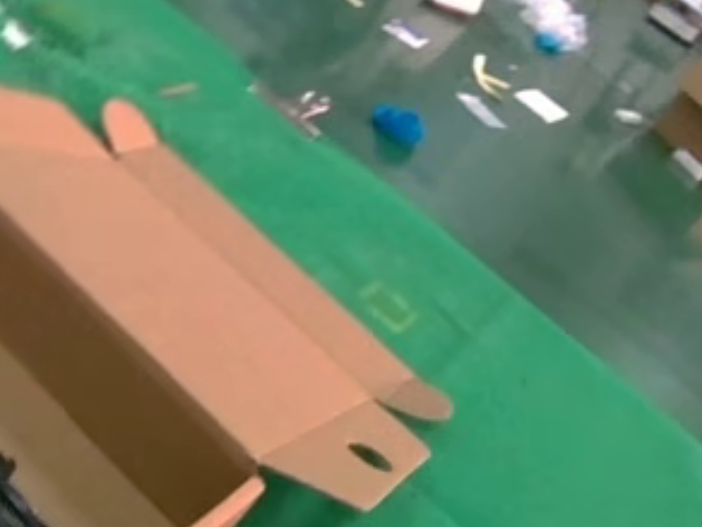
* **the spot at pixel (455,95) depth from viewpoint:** 339 cm
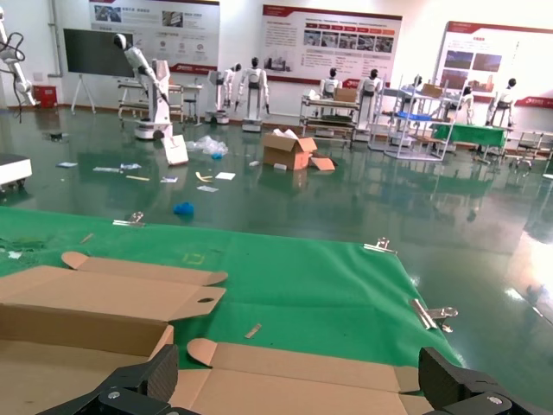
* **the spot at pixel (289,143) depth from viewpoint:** 428 cm
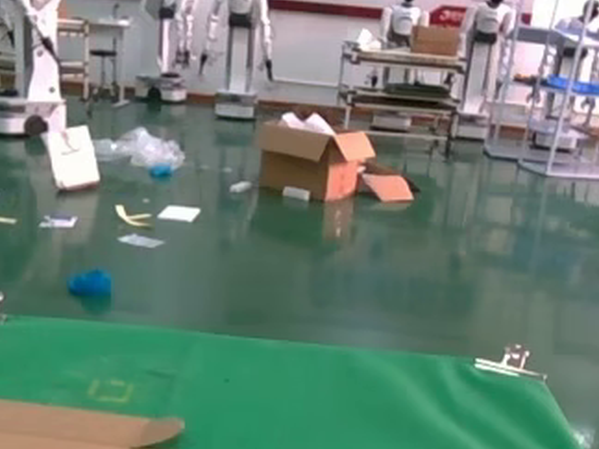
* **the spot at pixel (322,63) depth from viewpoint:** 706 cm
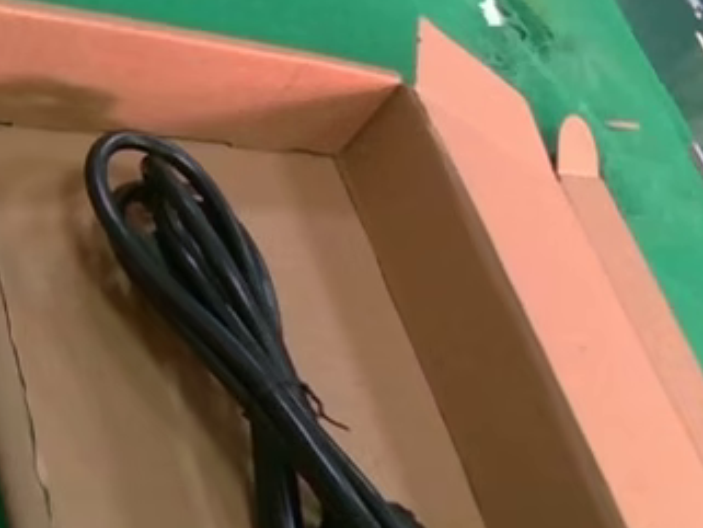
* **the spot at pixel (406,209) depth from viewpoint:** 36 cm
